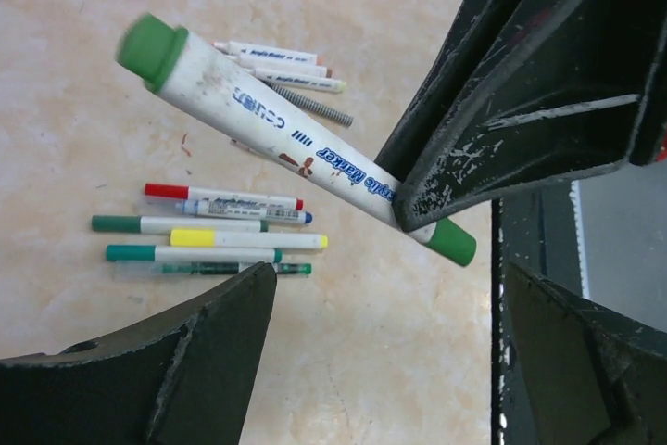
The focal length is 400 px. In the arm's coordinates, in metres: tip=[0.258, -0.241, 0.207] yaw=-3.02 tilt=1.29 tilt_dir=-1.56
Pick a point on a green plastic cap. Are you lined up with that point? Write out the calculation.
Green plastic cap: at (151, 41)
Spot straight below the gripper: (300, 337)
Offset right in the picture ≈ -0.071 m
Offset up in the picture ≈ 0.014 m
Picture right, in the arm's axes = (cos(yaw), sin(yaw)) = (cos(-3.02), sin(-3.02)) = (-0.993, -0.121)
Picture up, in the arm's axes = (-sin(yaw), cos(yaw)) = (0.121, -0.993)
Move = offset right × picture right + offset up × picture up = -0.071 × (-0.993, -0.121) + 0.014 × (0.121, -0.993) = (0.072, -0.005) m
New position = tip + move = (0.258, -0.241) + (0.072, -0.005) = (0.330, -0.246) m
Length of the move = √(0.072² + (-0.005)²) = 0.072 m
Lined up (within 0.02 m)? 0.072 ≥ 0.02, so no
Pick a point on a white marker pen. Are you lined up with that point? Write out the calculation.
White marker pen: at (267, 120)
Spot straight below the gripper: (300, 337)
Offset right in the picture ≈ -0.051 m
Offset up in the picture ≈ 0.010 m
Picture right, in the arm's axes = (cos(yaw), sin(yaw)) = (cos(-3.02), sin(-3.02)) = (-0.993, -0.121)
Picture up, in the arm's axes = (-sin(yaw), cos(yaw)) = (0.121, -0.993)
Move = offset right × picture right + offset up × picture up = -0.051 × (-0.993, -0.121) + 0.010 × (0.121, -0.993) = (0.052, -0.004) m
New position = tip + move = (0.258, -0.241) + (0.052, -0.004) = (0.310, -0.245) m
Length of the move = √(0.052² + (-0.004)²) = 0.052 m
Lined up (within 0.02 m)? 0.052 ≥ 0.02, so no
